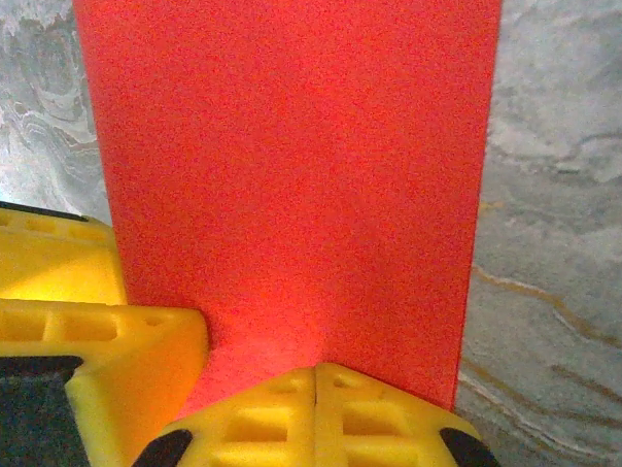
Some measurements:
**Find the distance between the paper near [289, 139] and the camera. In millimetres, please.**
80 millimeters

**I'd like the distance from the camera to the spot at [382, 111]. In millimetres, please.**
67 millimeters

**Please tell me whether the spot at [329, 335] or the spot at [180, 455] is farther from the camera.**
the spot at [329, 335]

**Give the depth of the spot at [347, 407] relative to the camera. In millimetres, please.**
71 millimeters

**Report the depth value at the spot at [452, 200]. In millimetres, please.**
64 millimeters

